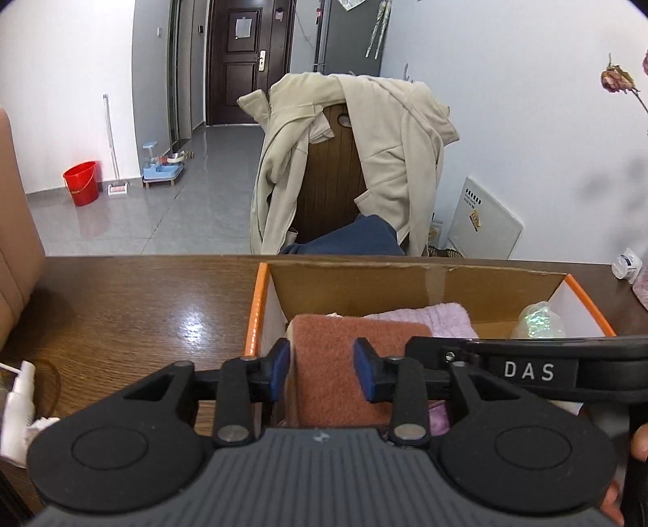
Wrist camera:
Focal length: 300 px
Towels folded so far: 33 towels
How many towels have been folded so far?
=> 33 towels have been folded so far.
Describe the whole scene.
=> A black gripper is in front of an open box with towels inside, set on a dark wooden table. Behind the table, a cream jacket hangs over a wooden chair. Further back are a grey tiled floor, a red bucket and a dark door.
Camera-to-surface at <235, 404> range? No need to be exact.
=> Approximately 3 inches.
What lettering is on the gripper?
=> White letters reading "DAS"
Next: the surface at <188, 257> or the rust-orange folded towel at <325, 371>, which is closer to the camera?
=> The nearer one is the rust-orange folded towel at <325, 371>.
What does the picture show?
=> A black gripper reaches toward an open cardboard box holding folded towels on a brown wooden table.
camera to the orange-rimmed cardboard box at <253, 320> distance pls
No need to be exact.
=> That's 7 inches.
